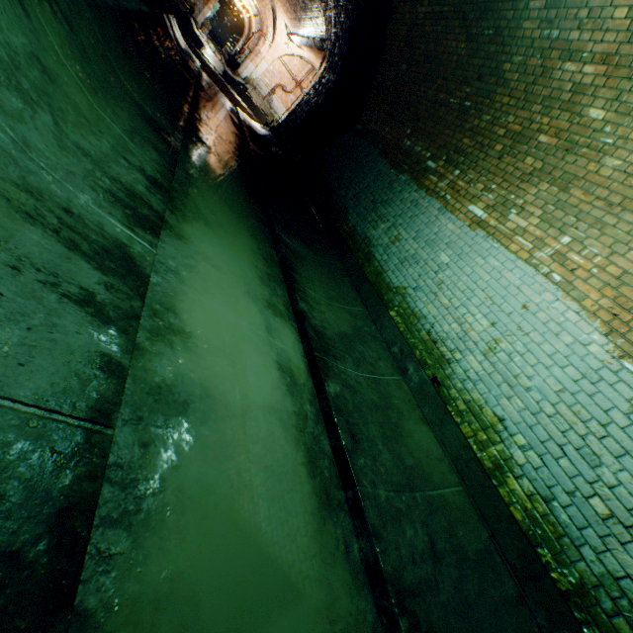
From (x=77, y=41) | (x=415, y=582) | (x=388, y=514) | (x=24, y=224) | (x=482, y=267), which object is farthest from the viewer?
(x=482, y=267)

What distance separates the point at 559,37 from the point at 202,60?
23.3m

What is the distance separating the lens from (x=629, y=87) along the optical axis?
3289 mm

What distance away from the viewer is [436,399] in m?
3.52

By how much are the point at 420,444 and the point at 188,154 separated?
448 cm

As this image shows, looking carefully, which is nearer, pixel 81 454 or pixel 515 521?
pixel 81 454

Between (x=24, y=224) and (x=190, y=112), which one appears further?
(x=190, y=112)

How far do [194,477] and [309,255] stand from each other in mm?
4236

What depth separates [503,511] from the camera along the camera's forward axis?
2.71 m

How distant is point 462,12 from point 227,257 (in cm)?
603

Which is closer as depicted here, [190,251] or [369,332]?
[190,251]

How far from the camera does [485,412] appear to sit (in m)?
3.25

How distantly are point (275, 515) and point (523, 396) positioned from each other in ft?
8.84

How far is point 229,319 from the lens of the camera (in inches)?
97.3

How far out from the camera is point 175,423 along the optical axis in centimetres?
151

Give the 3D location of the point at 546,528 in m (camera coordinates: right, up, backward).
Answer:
(1.87, -1.73, -2.58)

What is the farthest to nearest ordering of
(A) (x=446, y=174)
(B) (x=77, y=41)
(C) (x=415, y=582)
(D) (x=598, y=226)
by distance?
(A) (x=446, y=174), (D) (x=598, y=226), (B) (x=77, y=41), (C) (x=415, y=582)

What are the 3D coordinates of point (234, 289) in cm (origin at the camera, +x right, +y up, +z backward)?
(-74, 25, -286)

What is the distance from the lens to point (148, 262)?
1.90 m

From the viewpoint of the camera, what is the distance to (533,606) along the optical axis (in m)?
2.35

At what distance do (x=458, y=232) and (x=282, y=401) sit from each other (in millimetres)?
3640

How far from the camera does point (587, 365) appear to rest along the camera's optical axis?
2.90 meters

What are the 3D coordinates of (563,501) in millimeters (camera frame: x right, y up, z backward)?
(2021, -1519, -2592)
